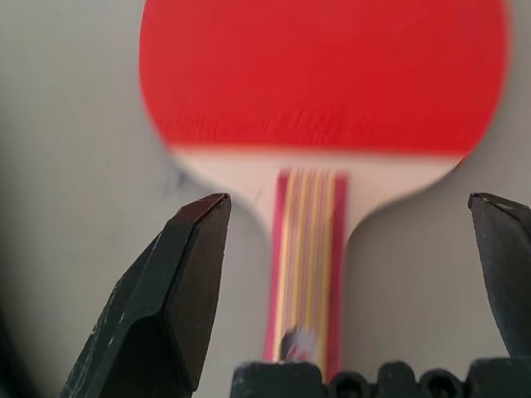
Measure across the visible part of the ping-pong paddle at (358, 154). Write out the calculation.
Physical size ≈ 10.5 cm
Edges: (173, 154), (466, 154)
Size in the image = 466 - 173 = 293 px
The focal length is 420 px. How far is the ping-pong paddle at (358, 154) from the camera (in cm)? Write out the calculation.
Depth = focal length · physical size / size in the image = 420 · 10.5 / 293 = 15.1 cm
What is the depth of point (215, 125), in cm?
15.3
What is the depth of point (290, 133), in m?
0.150
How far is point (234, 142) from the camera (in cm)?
15.1
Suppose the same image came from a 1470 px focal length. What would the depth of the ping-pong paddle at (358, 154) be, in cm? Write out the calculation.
Depth = focal length · physical size / size in the image = 1470 · 10.5 / 293 = 52.7 cm
